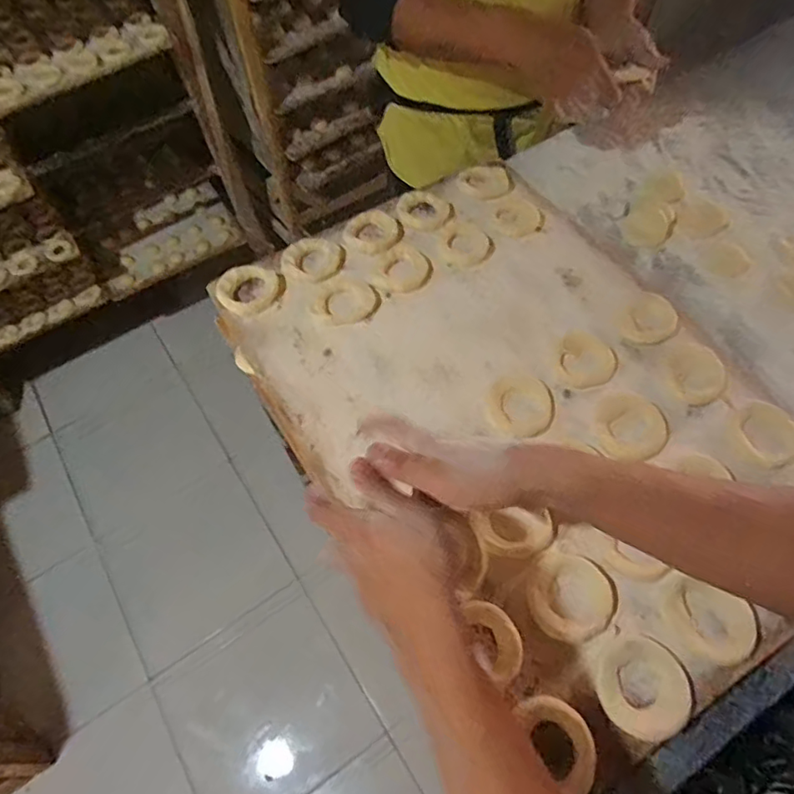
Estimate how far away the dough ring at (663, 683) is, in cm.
42.7
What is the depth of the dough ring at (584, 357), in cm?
57.6
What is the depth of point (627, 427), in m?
0.536
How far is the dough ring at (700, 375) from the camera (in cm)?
56.6
